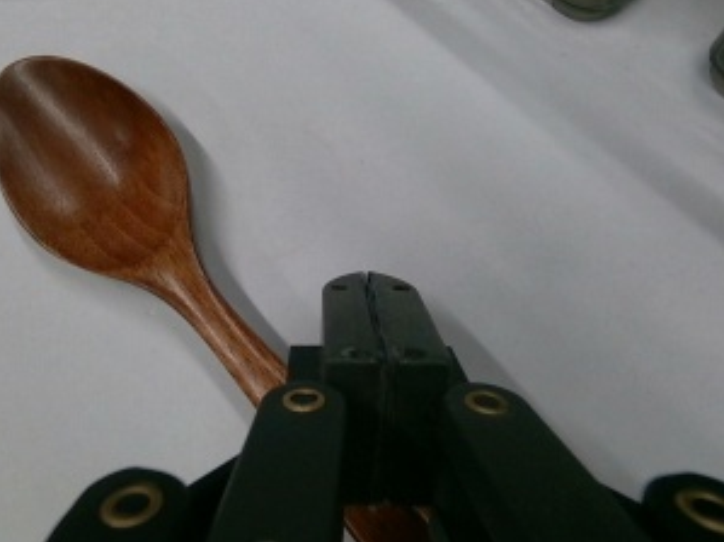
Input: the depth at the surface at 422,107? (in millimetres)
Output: Depth: 137 millimetres.
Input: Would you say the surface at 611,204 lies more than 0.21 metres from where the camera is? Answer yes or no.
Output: No.
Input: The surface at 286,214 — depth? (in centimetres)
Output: The surface at 286,214 sits about 12.6 centimetres away.
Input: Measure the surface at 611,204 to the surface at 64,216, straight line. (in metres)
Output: Looks like 0.117 metres.
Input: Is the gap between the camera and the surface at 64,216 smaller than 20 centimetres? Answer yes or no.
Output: Yes.
